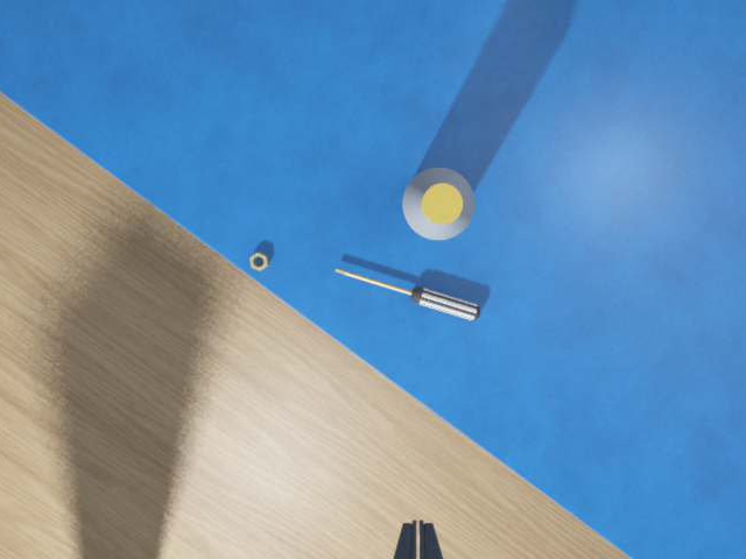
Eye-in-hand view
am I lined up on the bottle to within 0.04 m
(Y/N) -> N
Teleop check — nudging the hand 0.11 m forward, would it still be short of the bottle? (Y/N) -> Y
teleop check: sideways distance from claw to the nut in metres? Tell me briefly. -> To be in line with the nut, the fingertips should slide 0.15 m left.
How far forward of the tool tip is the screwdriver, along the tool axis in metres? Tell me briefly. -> The remaining forward travel before the fingers are even with the screwdriver is 0.41 m.
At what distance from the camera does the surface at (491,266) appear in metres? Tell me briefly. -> The surface at (491,266) sits 0.58 m from the camera.
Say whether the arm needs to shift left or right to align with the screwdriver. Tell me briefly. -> Relative to the end effector, the screwdriver falls on the right.
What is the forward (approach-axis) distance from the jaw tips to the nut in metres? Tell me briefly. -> The gripper's remaining advance to be level with the nut is 0.42 m.
